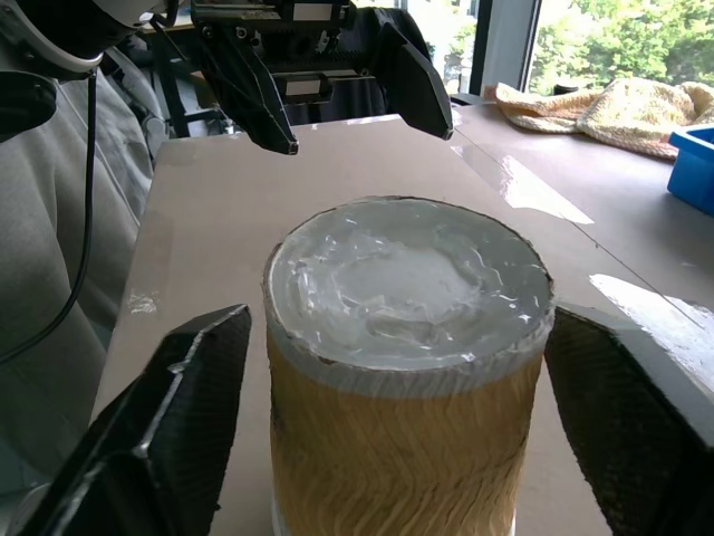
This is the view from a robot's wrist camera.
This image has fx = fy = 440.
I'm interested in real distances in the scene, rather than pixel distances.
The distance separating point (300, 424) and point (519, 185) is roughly 0.451 m.
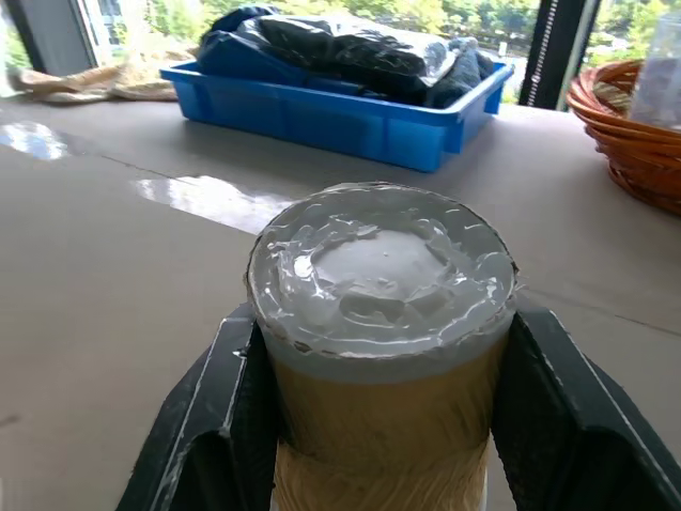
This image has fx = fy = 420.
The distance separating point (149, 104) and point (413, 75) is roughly 0.432 m.
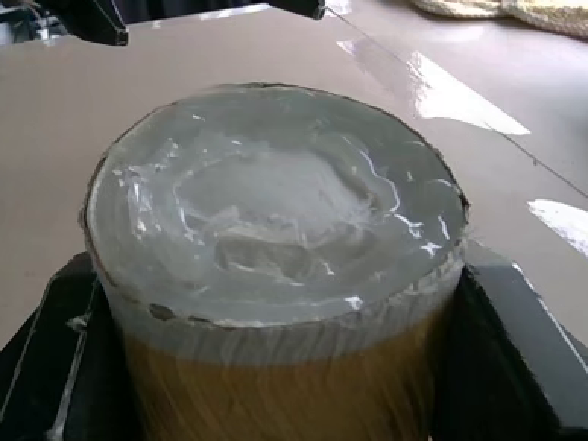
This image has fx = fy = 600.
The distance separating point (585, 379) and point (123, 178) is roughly 0.057 m.
